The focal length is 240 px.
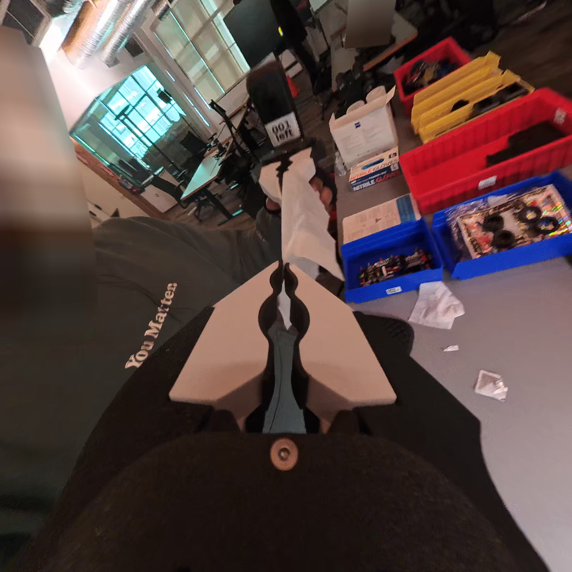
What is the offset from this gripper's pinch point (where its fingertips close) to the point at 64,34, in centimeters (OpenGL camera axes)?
(-260.2, 294.4, -266.6)

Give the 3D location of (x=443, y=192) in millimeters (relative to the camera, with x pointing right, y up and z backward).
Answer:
(494, 292, -754)

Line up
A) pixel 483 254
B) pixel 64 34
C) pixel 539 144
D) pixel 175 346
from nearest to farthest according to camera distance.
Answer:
pixel 175 346 → pixel 483 254 → pixel 539 144 → pixel 64 34

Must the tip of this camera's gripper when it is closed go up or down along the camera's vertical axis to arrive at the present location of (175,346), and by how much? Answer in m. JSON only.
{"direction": "down", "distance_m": 0.034}

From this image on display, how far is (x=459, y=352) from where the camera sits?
1.970ft

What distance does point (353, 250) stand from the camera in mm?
898

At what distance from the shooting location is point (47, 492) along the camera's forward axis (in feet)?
0.73

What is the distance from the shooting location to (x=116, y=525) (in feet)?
0.13

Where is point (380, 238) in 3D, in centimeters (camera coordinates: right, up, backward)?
(33.2, 16.7, -84.3)

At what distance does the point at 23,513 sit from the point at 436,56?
6.790 feet

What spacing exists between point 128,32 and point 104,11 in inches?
35.71

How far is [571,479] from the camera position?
0.41 m

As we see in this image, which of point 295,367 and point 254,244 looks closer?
point 295,367

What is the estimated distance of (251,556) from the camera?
0.124 ft

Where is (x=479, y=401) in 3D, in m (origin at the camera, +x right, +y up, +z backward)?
(0.430, -0.256, -0.533)

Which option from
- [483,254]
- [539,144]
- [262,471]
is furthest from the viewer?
[539,144]

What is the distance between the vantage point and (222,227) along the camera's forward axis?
3823 mm

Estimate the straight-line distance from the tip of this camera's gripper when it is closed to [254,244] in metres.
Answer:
0.34

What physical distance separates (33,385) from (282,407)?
0.994 ft

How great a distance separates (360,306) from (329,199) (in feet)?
1.96

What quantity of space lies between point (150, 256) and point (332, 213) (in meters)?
0.98

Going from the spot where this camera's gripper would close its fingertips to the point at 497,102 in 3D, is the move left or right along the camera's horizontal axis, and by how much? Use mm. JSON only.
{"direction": "right", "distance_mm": 699}

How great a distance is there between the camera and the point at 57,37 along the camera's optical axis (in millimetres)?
2758

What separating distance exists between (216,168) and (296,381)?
3832 millimetres

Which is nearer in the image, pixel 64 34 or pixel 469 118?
pixel 469 118

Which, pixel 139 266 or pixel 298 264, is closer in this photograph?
pixel 298 264

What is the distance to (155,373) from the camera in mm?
70
